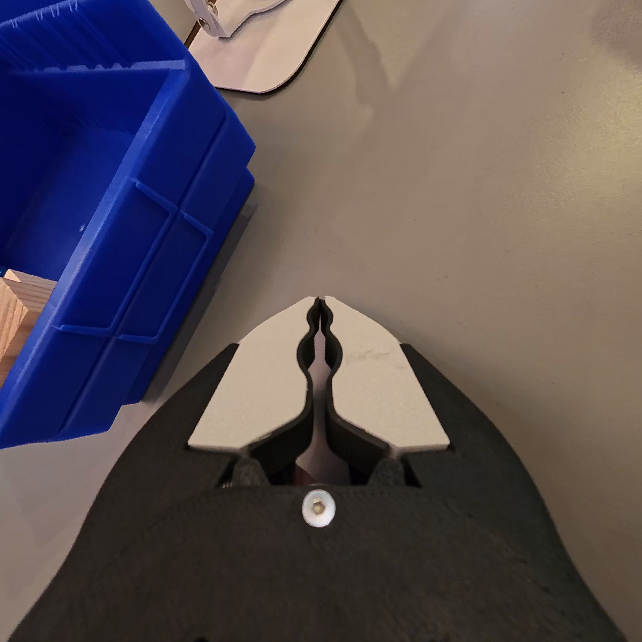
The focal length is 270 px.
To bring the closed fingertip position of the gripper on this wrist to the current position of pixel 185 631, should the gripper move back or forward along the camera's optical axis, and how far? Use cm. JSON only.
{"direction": "back", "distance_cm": 10.6}

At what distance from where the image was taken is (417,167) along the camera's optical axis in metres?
0.152

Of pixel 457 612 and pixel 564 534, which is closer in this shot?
pixel 457 612

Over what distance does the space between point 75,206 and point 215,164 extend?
20.0 centimetres

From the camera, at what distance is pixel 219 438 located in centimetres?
6.4

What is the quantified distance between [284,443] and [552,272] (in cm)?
13.0

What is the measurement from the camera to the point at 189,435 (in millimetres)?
65

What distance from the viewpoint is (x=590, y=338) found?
0.106 m

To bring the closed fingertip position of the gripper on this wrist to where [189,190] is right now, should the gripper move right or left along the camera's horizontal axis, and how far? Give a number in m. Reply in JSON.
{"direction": "left", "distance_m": 0.073}

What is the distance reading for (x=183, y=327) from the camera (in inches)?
7.87

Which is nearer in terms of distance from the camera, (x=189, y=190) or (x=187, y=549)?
(x=187, y=549)

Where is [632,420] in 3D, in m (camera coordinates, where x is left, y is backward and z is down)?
(-0.111, -0.096, 0.036)

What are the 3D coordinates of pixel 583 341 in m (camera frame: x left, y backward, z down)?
(-0.104, -0.107, 0.008)

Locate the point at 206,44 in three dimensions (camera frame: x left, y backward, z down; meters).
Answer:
(0.114, -0.268, -0.274)

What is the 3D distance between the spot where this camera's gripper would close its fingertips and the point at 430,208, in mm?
77

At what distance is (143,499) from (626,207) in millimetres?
189

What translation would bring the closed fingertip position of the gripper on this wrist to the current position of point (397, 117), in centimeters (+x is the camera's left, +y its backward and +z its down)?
(-4.7, -2.2, -11.4)

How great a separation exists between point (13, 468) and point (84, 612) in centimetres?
33.6

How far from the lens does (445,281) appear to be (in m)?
0.133

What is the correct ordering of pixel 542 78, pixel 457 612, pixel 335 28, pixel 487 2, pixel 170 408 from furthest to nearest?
pixel 335 28, pixel 487 2, pixel 542 78, pixel 170 408, pixel 457 612

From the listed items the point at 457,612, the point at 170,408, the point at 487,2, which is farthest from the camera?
the point at 487,2

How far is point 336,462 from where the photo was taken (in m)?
0.135

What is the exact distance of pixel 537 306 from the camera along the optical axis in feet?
0.379

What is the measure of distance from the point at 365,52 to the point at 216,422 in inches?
9.83

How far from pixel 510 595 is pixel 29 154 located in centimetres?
45.5

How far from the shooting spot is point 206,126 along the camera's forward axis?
14.2 cm
